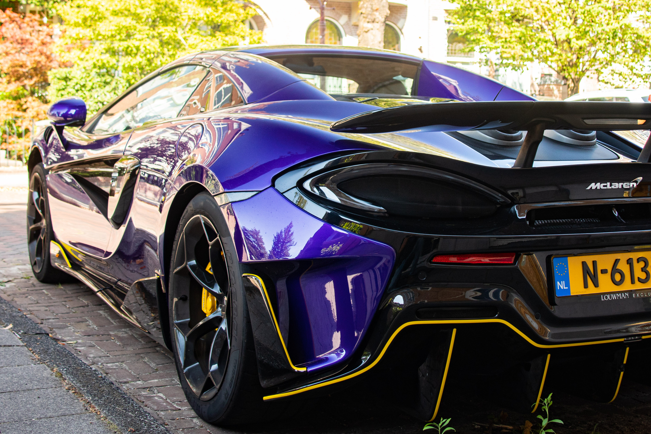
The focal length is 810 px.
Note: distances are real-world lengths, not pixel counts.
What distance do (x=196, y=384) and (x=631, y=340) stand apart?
4.80ft

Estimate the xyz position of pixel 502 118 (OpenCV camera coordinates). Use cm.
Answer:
(51, -28, 229)

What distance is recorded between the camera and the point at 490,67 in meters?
30.3

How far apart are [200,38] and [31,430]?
16689 mm

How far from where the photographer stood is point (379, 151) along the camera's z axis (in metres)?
2.33

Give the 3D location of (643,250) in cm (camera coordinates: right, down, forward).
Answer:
(98, 10, 246)

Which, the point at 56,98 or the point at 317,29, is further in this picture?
the point at 317,29

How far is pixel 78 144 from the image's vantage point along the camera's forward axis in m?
4.45

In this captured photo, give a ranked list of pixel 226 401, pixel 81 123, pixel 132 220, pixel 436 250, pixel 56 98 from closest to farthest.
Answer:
pixel 436 250, pixel 226 401, pixel 132 220, pixel 81 123, pixel 56 98

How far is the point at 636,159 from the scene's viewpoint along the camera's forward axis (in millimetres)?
2653

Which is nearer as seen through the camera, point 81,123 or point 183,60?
point 183,60

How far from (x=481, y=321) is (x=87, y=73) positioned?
18.5 metres

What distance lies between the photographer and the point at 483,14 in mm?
26031

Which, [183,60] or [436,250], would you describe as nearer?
[436,250]

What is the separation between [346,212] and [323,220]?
0.23 ft

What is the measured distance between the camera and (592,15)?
2114 cm

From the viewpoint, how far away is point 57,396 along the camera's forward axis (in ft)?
9.81

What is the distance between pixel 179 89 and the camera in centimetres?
382

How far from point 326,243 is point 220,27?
18.8 meters

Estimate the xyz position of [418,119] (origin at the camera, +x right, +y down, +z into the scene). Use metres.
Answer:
(0.26, -0.28, 2.28)

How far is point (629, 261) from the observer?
8.05 feet

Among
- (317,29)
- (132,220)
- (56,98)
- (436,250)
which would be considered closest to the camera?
(436,250)

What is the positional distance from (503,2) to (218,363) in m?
21.5
